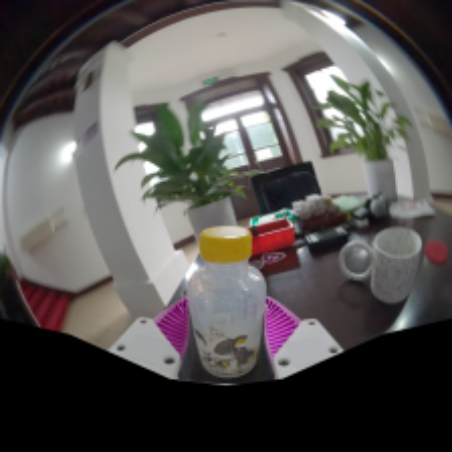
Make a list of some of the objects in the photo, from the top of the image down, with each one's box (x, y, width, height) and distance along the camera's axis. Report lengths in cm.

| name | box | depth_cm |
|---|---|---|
| green potted plant | [115, 103, 143, 135] | 53.2 |
| black office chair | [252, 161, 69, 53] | 98.3 |
| red box | [248, 220, 47, 36] | 43.5 |
| black rectangular device | [305, 226, 44, 24] | 35.8 |

